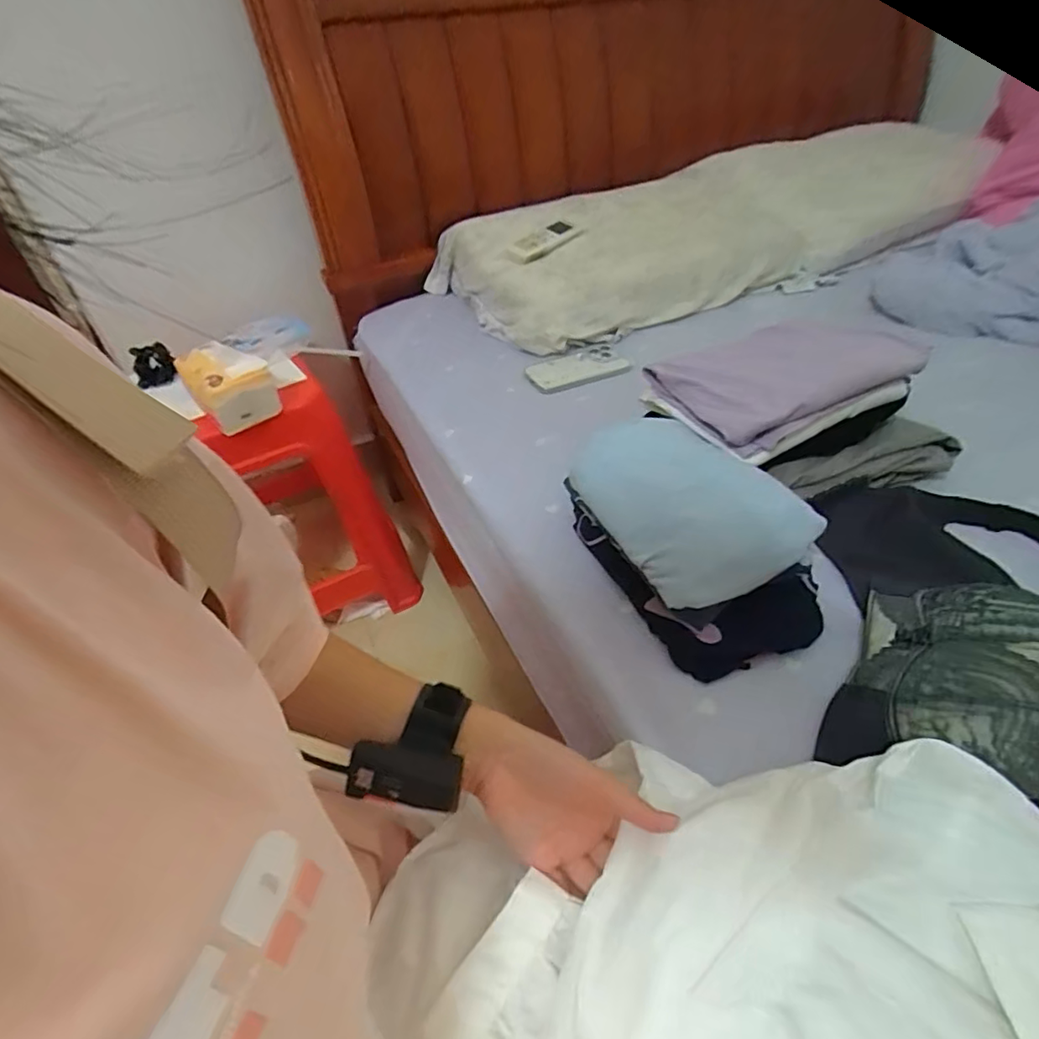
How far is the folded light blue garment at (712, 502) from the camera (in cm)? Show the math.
Opposite edges: (627, 421), (764, 584)
Real size ≈ 19.7 cm
Size in pixels = √((764 - 627)² + (584 - 421)²) = 213 px
Focal length ≈ 560 px
Distance from the camera = focal length × real size / size in pixels = 560 × 19.7 / 213 = 51.8 cm
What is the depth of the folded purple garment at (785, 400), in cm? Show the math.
Opposite edges: (683, 421), (921, 344)
Real size ≈ 25.5 cm
Size in pixels = √((921 - 683)² + (421 - 344)²) = 250 px
Distance from the camera = focal length × real size / size in pixels = 560 × 25.5 / 250 = 57.1 cm
